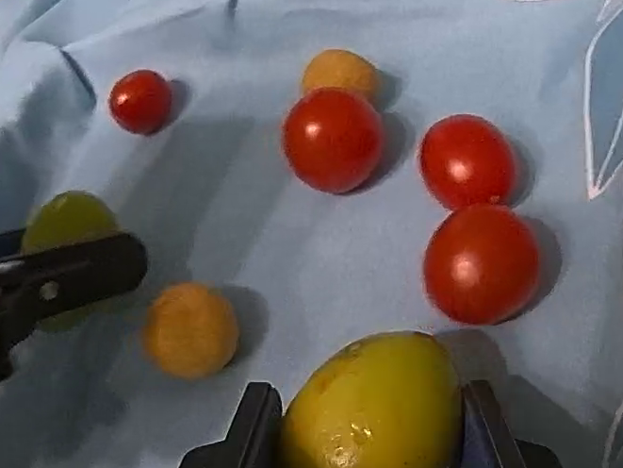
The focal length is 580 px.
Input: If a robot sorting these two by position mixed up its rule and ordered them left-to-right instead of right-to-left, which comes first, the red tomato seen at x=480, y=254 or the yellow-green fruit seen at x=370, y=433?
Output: the yellow-green fruit
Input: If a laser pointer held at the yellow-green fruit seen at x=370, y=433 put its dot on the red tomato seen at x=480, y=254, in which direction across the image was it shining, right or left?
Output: right
